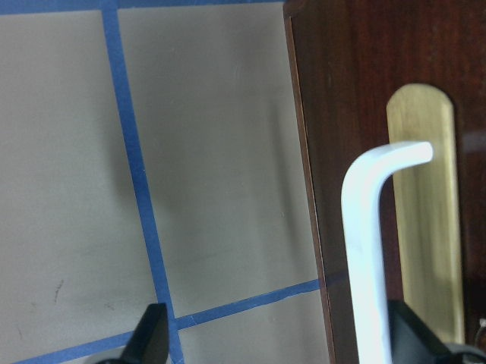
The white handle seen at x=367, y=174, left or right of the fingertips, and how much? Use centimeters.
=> right: 3.7
